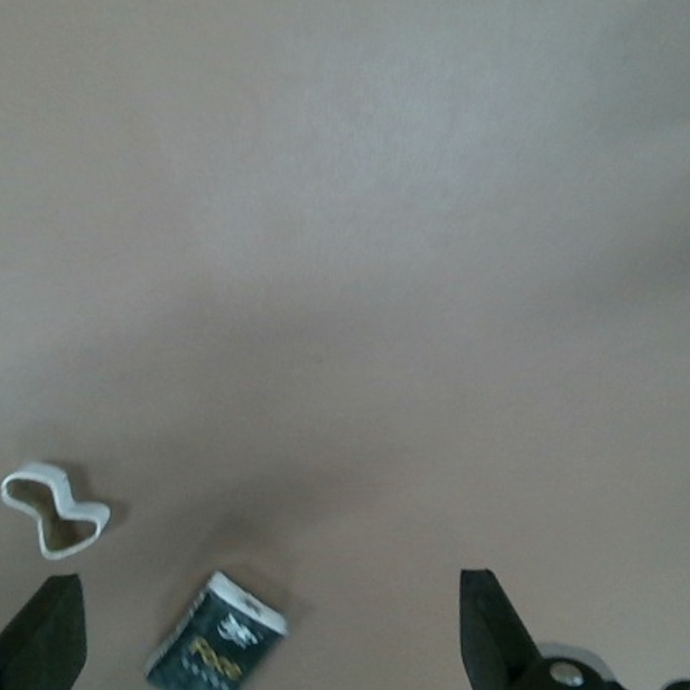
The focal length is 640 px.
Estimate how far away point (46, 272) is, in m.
0.344
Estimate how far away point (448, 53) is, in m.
0.323
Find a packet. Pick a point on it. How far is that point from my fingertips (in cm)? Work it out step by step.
Where the fingertips would meet: pixel (273, 583), depth ≈ 16.4 cm
Packet: pixel (216, 646), depth ≈ 37.9 cm
Ahead = object depth - fingertip depth = 37.9 - 16.4 = 21.5 cm
Right of the fingertips ≈ -4.8 cm
Down from the fingertips ≈ 11.7 cm
Straight-line distance = √(ahead² + right² + down²) = √(21.5² + (-4.8)² + 11.7²) = 24.9 cm
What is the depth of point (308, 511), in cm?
37.1
